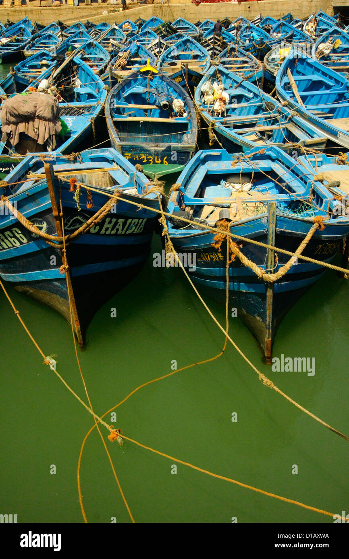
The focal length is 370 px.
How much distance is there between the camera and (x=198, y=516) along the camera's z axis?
4.83 metres

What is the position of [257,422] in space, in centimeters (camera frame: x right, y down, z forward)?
(129, 225, 576)

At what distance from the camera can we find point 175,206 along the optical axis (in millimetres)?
7246

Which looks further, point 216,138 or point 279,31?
point 279,31

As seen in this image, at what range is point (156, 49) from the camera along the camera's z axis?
2062 cm

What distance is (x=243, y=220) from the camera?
18.4ft

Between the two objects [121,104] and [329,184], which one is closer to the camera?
[329,184]

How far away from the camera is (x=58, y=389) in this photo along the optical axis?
6289mm

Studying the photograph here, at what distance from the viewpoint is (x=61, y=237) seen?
5758 mm

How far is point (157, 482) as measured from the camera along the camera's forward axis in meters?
5.16

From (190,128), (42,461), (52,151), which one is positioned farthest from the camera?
(190,128)

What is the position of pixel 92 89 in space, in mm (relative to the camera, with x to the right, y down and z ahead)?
(-3089, -7222, 13945)

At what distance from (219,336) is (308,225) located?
8.80 feet

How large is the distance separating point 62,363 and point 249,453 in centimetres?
352

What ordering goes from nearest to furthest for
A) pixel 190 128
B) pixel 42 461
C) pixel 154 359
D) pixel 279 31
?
1. pixel 42 461
2. pixel 154 359
3. pixel 190 128
4. pixel 279 31

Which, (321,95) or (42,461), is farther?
(321,95)

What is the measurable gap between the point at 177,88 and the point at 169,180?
3.57 metres

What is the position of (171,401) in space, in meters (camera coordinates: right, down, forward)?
(-0.04, 2.03, 6.11)

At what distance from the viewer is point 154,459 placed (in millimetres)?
5406

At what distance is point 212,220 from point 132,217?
71.4 inches

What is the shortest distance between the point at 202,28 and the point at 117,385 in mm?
30050

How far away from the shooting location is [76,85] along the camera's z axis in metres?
14.1

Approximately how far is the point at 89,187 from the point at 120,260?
196cm
